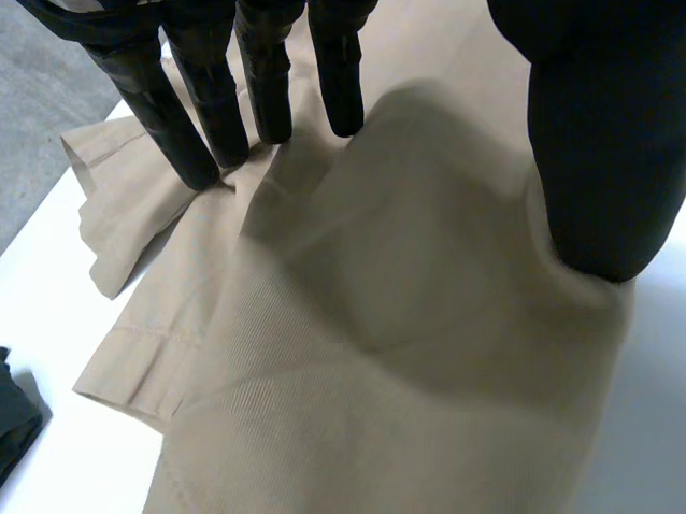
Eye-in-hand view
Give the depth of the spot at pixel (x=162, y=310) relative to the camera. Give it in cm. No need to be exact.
I'd estimate 21 cm.

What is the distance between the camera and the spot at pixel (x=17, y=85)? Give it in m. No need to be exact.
About 0.56 m from the camera.

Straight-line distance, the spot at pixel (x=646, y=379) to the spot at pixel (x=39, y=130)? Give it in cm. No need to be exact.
72 cm

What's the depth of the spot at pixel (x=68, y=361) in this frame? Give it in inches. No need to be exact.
11 in or so.

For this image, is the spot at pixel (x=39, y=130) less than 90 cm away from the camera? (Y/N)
Y

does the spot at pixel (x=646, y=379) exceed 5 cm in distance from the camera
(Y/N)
Y

